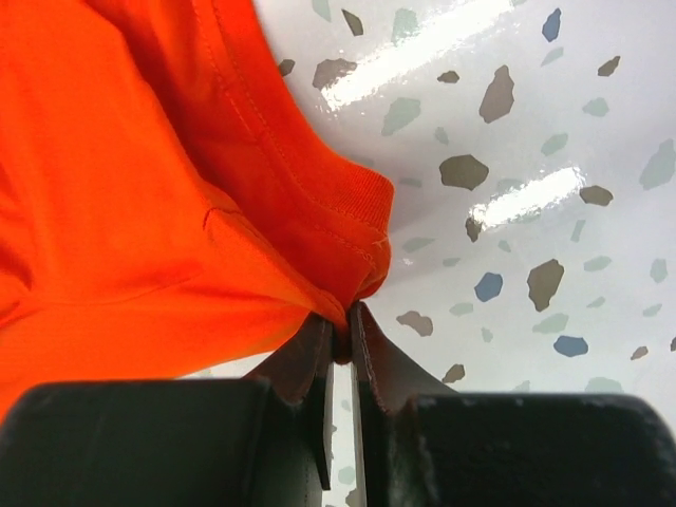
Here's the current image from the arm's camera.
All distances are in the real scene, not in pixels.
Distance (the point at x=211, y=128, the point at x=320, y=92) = 0.055 metres.
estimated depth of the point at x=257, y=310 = 0.203 metres.
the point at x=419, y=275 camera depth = 0.209 metres.
